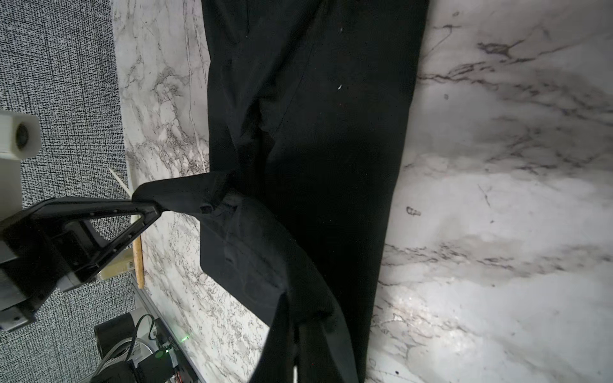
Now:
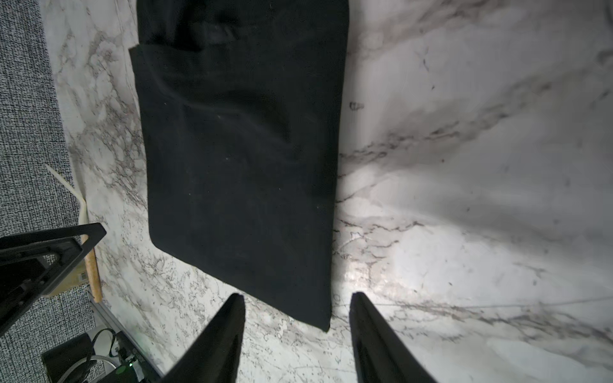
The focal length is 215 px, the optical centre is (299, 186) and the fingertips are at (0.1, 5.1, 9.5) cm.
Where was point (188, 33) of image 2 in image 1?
[258, 114]
